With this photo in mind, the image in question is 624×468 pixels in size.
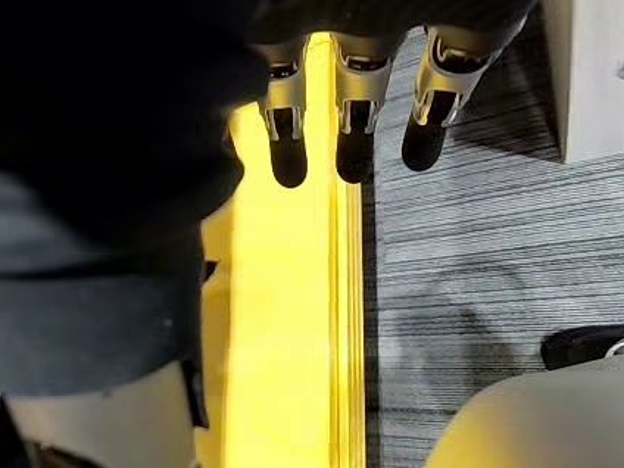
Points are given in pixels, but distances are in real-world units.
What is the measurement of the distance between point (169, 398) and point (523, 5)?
3.62 inches

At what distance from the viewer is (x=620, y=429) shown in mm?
151

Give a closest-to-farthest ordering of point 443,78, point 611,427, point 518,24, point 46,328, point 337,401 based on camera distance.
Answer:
point 46,328 → point 518,24 → point 443,78 → point 611,427 → point 337,401

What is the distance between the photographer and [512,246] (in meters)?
0.578

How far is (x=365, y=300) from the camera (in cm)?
66.9

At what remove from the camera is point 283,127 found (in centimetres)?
15.1

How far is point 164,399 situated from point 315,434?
419mm

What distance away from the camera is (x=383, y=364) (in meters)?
0.644

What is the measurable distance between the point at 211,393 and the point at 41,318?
45.8 centimetres

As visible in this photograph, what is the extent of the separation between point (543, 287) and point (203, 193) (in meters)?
0.575

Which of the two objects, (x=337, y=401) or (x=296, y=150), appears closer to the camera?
(x=296, y=150)

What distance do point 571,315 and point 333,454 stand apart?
326 mm

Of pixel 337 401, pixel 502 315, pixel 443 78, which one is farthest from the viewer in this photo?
pixel 502 315

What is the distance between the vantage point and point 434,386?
1.981 feet

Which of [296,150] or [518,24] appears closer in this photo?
[518,24]

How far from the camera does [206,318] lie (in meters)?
0.503

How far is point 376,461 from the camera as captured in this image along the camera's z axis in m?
0.628

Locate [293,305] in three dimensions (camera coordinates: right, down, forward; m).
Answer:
(-0.020, 0.077, 0.481)

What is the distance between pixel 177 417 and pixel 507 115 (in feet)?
2.075

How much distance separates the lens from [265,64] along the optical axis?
0.066 meters

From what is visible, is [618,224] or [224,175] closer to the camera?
[224,175]

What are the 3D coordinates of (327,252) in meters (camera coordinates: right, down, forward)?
(0.017, 0.021, 0.490)

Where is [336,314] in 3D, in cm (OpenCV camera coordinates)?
(2.6, 8.7, 48.0)
